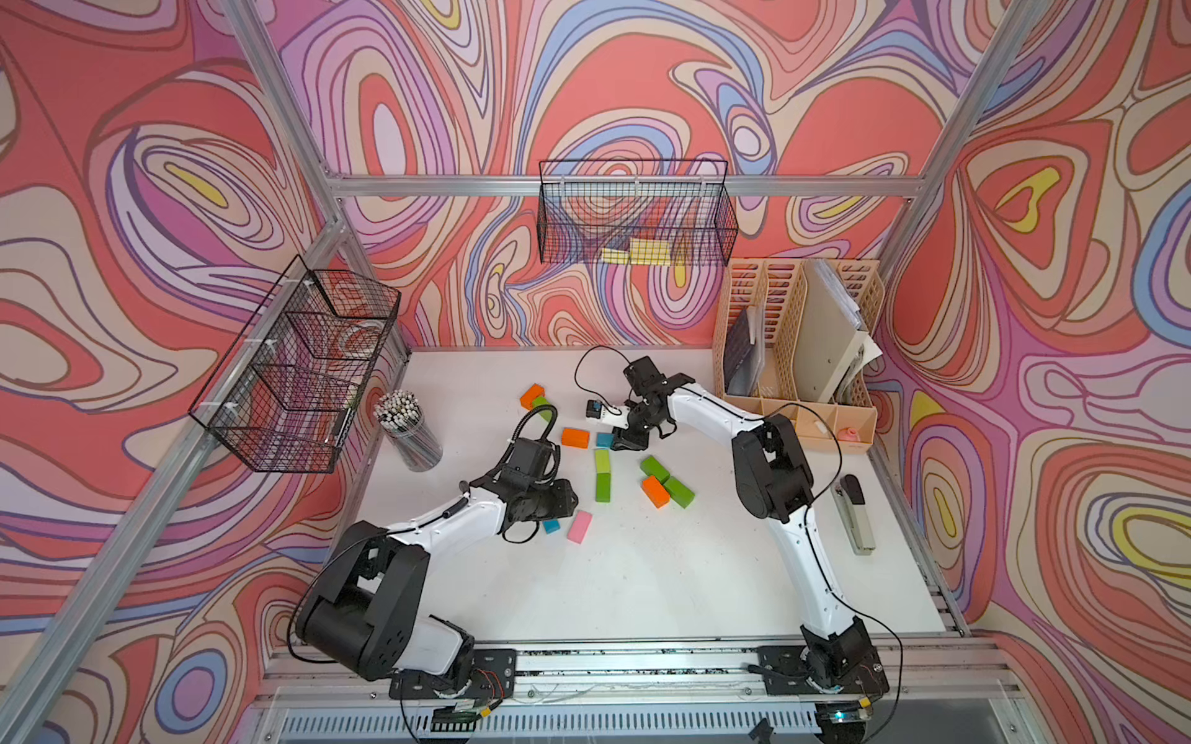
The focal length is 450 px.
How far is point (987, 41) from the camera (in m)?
0.750
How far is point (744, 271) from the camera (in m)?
1.102
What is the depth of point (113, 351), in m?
0.523
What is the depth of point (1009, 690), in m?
0.747
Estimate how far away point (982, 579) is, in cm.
79.6
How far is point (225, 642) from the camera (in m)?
0.678
